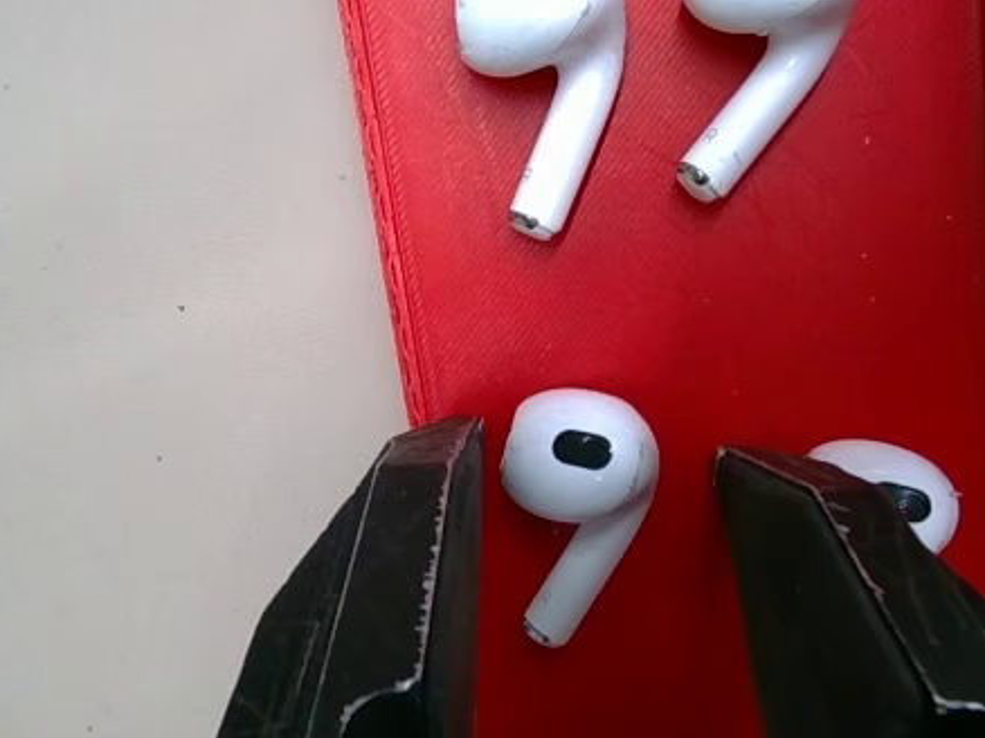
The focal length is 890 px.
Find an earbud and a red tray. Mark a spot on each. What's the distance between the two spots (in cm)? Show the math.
Earbud: at (583, 460), depth ≈ 9.5 cm
Red tray: at (943, 273), depth ≈ 10.2 cm
Difference across the image ≈ 4.7 cm
Depth difference = 10.2 - 9.5 = 0.7 cm
Straight-line distance = √(difference across the image² + depth difference²) = √(4.7² + 0.7²) = 4.8 cm
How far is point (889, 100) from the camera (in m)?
0.100
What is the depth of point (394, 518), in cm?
8.1
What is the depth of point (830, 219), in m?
0.102
